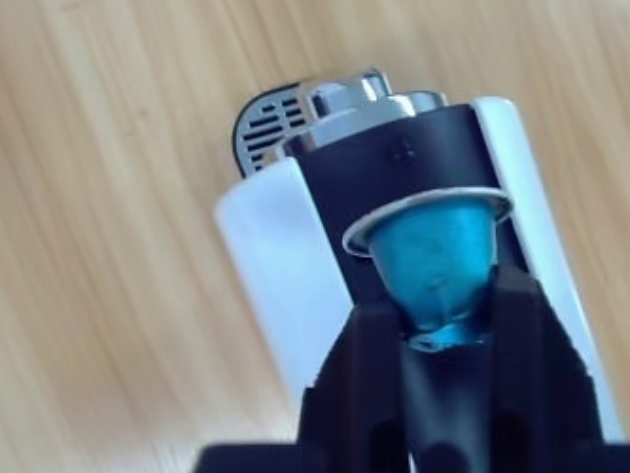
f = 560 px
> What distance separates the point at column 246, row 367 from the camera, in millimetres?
351
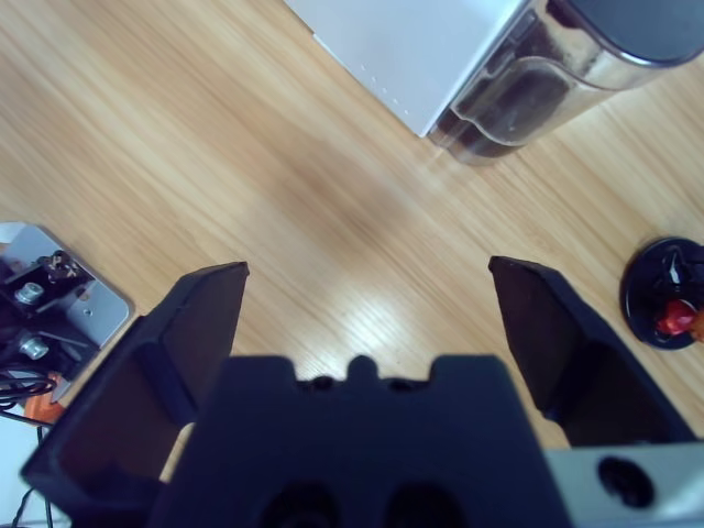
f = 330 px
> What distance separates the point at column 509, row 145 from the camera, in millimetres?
238
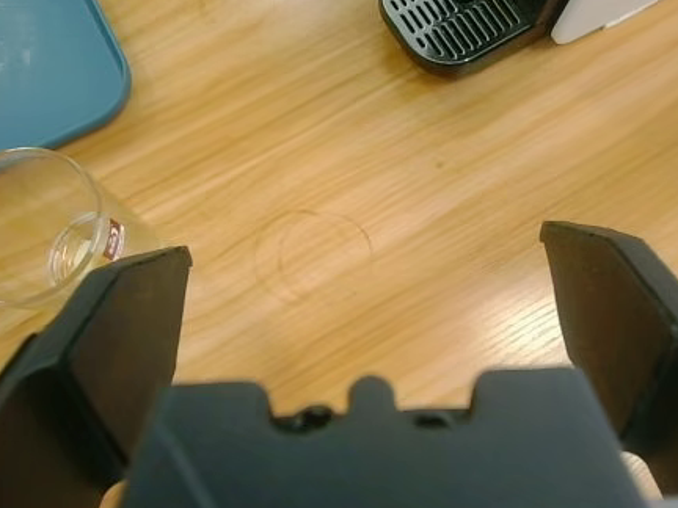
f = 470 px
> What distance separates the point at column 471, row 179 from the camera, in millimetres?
302
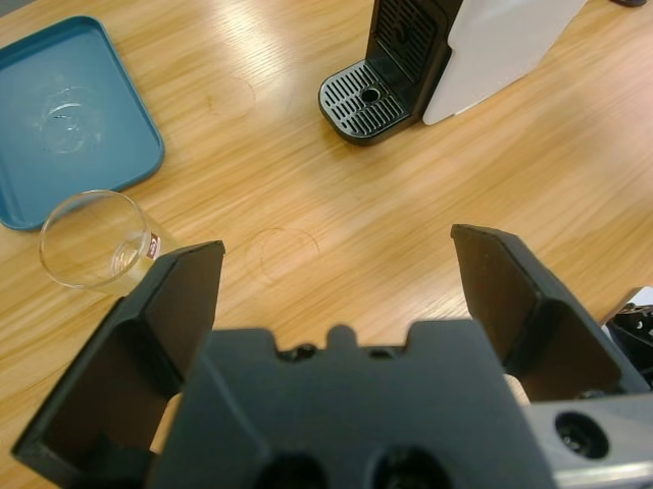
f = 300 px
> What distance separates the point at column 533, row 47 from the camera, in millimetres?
312
